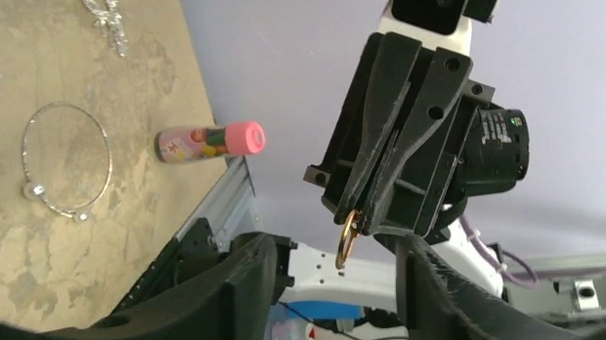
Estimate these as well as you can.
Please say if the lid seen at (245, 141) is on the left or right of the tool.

Left

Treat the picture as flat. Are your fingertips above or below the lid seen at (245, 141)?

Below

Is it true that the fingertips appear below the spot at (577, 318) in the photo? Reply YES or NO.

NO

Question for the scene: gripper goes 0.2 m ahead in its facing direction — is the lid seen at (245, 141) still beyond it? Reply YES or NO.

YES

